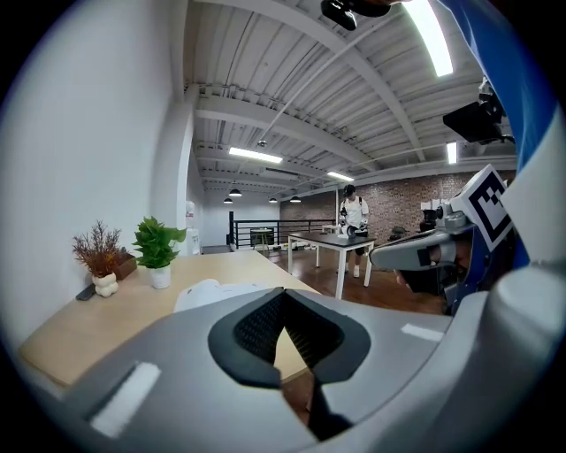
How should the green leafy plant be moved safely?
Grip it gently by its white pot and keep it upright, avoiding pressure on the leaves.
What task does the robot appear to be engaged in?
No specific task is evident, as the gripper is not visibly holding anything and appears to be positioned near a table.
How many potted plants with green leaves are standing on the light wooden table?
There is one potted plant with green leaves on the light wooden table.
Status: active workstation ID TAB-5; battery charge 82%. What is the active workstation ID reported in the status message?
TAB-5
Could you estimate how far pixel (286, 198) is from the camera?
5.8 m
